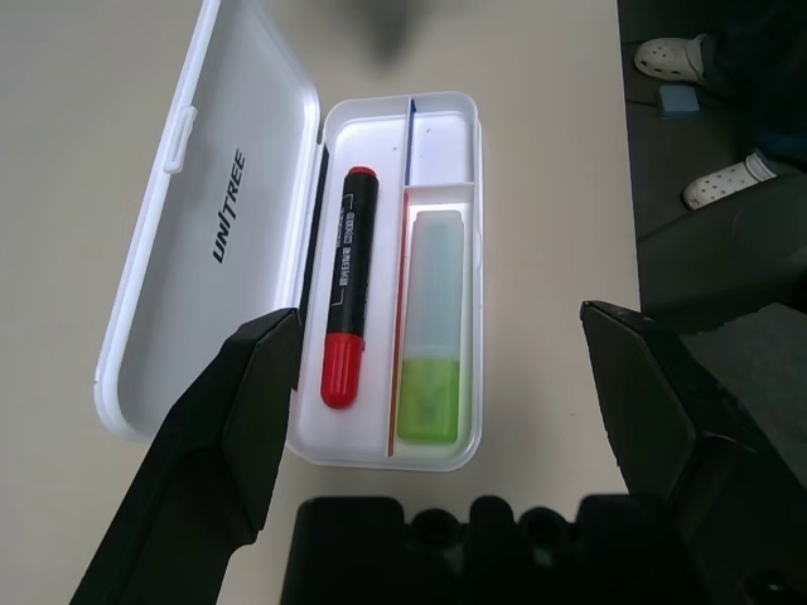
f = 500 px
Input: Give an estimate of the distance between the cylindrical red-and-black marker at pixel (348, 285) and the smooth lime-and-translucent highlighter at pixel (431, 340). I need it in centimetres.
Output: approximately 4.7 cm
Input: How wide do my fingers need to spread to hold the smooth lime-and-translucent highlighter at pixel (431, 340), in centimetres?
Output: approximately 2.6 cm
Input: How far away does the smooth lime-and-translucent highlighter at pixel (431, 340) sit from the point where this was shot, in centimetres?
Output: approximately 23.0 cm
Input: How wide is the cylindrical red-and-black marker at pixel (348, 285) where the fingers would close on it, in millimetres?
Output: approximately 17 mm
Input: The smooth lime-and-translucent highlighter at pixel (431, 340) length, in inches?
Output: approximately 4.6 in
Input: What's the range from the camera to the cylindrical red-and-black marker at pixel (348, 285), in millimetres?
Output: approximately 236 mm
